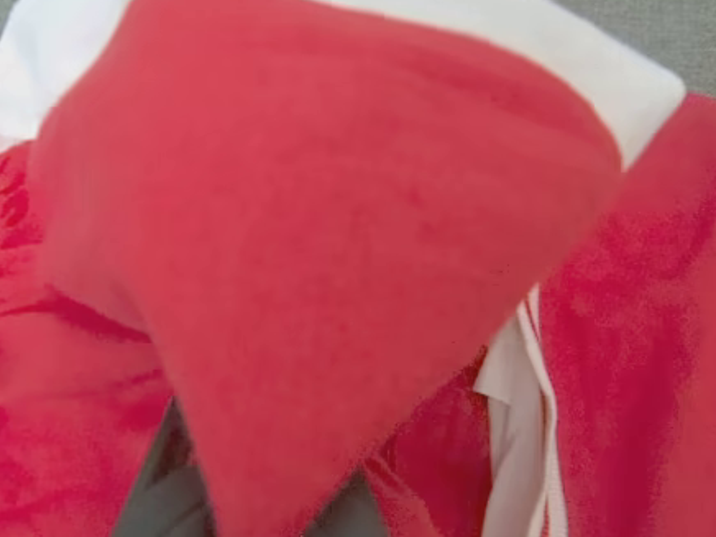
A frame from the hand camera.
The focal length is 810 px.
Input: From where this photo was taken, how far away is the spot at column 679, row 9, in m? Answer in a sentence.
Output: The range from the camera to the spot at column 679, row 9 is 0.240 m.
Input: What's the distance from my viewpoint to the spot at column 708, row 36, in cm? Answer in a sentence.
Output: The spot at column 708, row 36 has a depth from the camera of 23.8 cm.
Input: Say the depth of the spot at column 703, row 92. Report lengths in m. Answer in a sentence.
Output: The z-distance from the camera to the spot at column 703, row 92 is 0.232 m.
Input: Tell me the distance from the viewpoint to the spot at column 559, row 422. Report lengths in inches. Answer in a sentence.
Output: From where the picture was taken, the spot at column 559, row 422 is about 7.7 in away.
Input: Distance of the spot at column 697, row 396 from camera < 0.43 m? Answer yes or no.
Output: yes
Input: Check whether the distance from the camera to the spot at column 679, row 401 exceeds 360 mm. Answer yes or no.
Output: no
